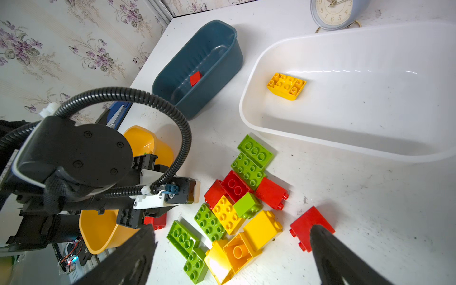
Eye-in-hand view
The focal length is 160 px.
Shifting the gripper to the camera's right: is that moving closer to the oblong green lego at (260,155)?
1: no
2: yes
2
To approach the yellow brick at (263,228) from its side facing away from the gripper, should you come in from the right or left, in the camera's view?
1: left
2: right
2
